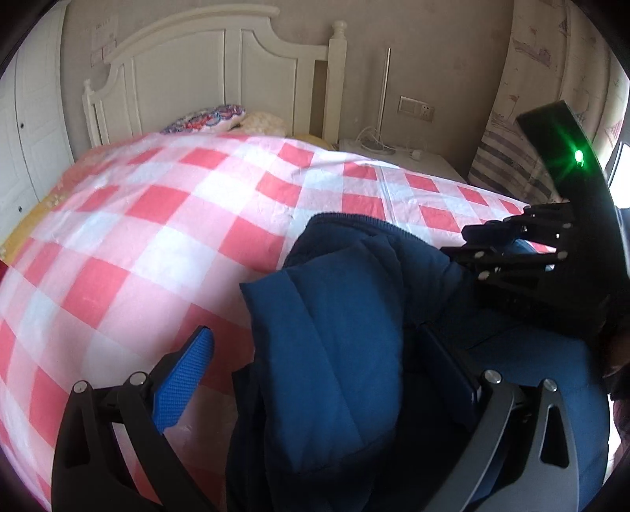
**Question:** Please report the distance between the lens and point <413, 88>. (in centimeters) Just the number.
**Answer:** 83.6

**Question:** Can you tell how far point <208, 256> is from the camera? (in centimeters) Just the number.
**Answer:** 20.0

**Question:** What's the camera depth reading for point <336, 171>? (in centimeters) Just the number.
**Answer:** 38.6

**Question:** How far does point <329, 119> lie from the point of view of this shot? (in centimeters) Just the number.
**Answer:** 94.9

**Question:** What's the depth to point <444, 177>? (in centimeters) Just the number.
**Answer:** 82.1

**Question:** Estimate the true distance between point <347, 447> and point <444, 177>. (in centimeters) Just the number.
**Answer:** 98.0

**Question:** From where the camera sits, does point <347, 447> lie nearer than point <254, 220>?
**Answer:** yes

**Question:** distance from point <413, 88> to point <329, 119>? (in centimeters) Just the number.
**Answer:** 42.7

